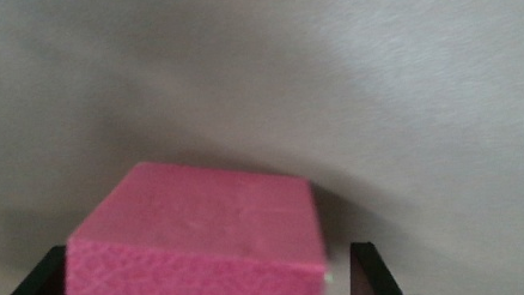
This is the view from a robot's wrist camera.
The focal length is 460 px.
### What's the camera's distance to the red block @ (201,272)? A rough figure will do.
Approximately 4in.

